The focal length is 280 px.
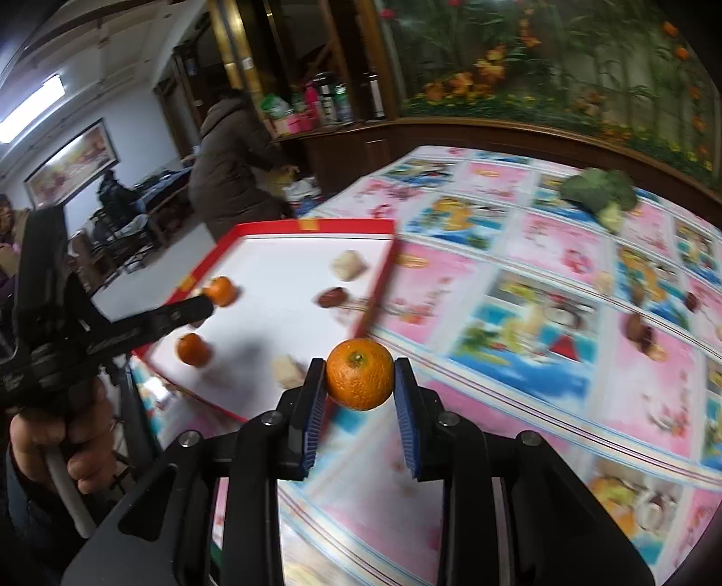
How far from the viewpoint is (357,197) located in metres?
0.454

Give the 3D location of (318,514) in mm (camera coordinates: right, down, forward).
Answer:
(-25, 140, 138)

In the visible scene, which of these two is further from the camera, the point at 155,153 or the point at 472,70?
the point at 155,153

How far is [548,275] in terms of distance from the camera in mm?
240

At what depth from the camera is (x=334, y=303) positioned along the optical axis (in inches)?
10.43

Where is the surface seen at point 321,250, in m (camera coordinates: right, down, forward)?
(-0.046, -0.058, 0.342)

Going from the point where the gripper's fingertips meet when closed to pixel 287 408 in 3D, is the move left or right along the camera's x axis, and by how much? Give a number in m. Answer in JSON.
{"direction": "left", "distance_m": 0.025}

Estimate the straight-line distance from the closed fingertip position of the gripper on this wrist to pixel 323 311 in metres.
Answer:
0.144

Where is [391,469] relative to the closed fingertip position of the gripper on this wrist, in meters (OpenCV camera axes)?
(0.020, 0.075, 0.026)

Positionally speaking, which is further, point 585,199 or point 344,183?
point 344,183

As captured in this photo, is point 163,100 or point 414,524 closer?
point 414,524

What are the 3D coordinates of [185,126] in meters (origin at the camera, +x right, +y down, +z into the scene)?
(-2.855, -2.821, 3.291)

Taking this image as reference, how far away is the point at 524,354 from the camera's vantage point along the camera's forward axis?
19.0 cm

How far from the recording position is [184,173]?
280.2 centimetres

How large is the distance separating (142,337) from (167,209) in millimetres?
4115

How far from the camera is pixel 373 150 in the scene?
4.467 ft

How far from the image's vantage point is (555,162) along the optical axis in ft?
2.740

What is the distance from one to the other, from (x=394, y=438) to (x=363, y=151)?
58.53 inches

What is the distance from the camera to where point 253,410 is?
0.659 feet

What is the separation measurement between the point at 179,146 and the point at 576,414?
519.9 centimetres

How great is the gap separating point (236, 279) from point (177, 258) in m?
2.801

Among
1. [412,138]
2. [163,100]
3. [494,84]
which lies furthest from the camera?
[163,100]

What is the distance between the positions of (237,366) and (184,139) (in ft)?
16.317

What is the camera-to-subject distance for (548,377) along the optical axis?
169 mm

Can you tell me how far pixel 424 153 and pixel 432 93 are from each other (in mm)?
869

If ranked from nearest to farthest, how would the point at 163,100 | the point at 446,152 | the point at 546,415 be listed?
the point at 546,415 → the point at 446,152 → the point at 163,100

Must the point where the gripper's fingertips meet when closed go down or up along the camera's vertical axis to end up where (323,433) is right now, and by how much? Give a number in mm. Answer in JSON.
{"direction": "down", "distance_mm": 63}
